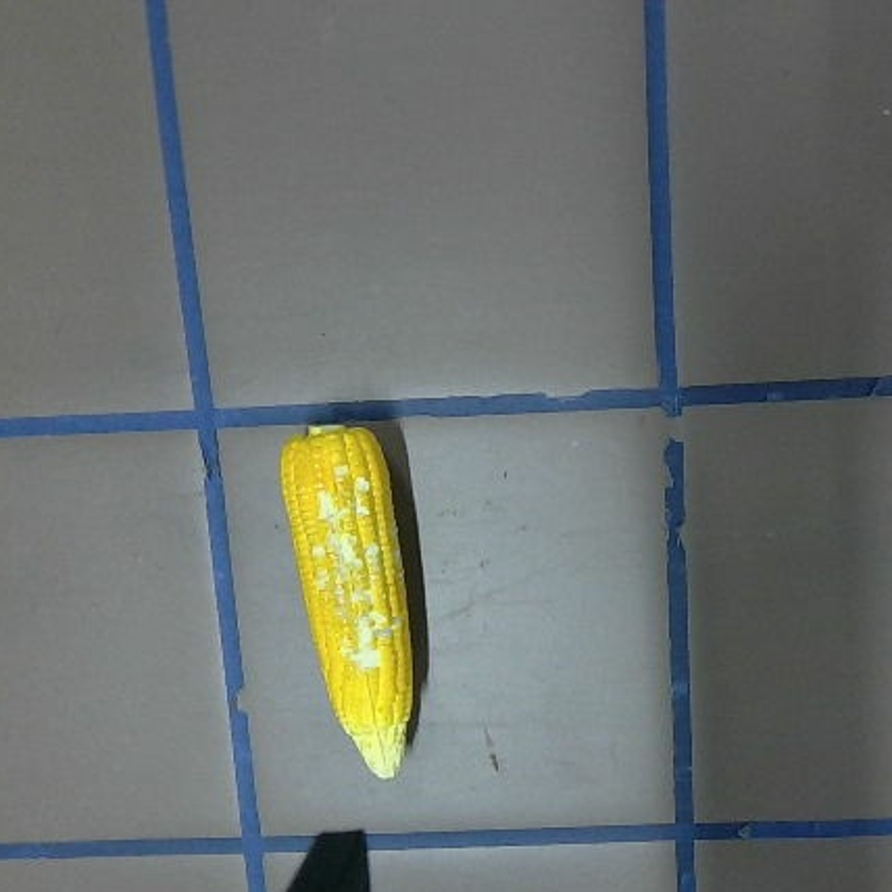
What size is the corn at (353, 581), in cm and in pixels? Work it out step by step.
Physical size ≈ 18.0 cm
Opposite edges: (324, 427), (390, 775)
Apparent size = √((390 − 324)² + (775 − 427)²) = 354 px
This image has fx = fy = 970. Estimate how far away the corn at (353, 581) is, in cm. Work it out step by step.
Distance from the camera = focal length × physical size ÷ apparent size = 970 × 18.0 ÷ 354 = 49.3 cm
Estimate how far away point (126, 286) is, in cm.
48.2
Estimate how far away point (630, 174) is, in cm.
46.7
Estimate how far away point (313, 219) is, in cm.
47.4
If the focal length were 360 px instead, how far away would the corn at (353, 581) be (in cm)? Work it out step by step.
Distance from the camera = focal length × physical size ÷ apparent size = 360 × 18.0 ÷ 354 = 18.3 cm
